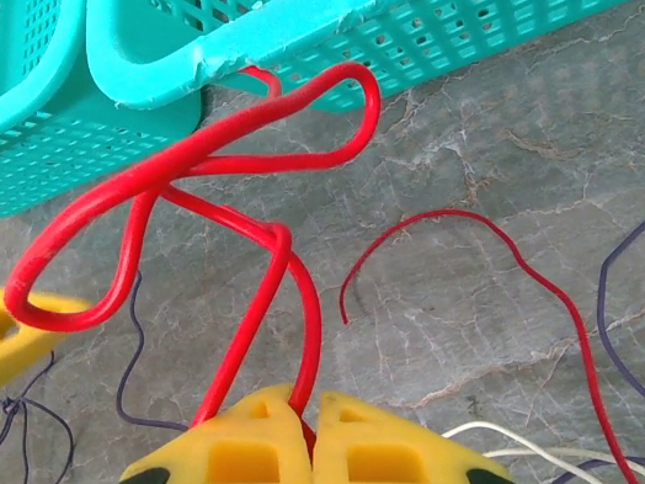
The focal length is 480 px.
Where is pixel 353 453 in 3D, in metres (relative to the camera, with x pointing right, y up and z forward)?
(0.005, -0.031, 0.071)

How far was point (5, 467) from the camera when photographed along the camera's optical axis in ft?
0.97

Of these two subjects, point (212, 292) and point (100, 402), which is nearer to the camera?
point (212, 292)

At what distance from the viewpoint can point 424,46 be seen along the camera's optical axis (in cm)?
16.7

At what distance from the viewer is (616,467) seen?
154 mm

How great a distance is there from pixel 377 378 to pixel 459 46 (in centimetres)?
13.1

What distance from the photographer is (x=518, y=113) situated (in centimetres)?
18.8

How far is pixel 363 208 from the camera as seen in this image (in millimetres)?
213

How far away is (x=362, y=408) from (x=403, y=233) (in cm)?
12.6

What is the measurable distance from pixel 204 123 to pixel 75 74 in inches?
3.76

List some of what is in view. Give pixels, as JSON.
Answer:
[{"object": "red cable", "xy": [225, 164]}]

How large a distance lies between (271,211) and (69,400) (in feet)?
0.56

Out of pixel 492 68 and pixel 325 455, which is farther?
pixel 492 68

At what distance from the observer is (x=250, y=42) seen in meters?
0.12

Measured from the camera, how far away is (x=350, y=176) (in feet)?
0.72

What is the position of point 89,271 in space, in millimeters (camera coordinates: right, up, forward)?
(-143, -18, 293)

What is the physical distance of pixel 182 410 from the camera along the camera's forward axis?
23.9 cm
